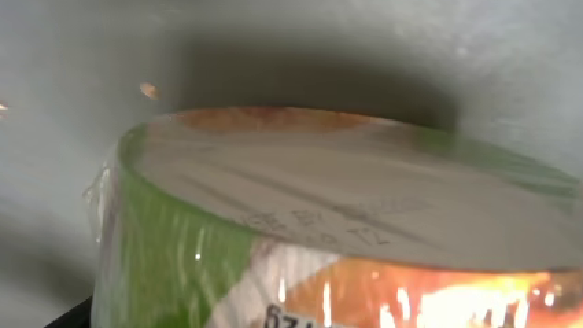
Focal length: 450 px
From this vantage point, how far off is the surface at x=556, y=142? 0.099 meters.
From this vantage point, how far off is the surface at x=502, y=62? 0.093 meters.
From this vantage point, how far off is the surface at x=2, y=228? 0.120 meters.
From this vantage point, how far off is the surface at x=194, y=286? 0.053 meters.
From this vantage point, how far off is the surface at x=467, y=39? 0.092 meters.
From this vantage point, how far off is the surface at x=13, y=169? 0.112 meters.
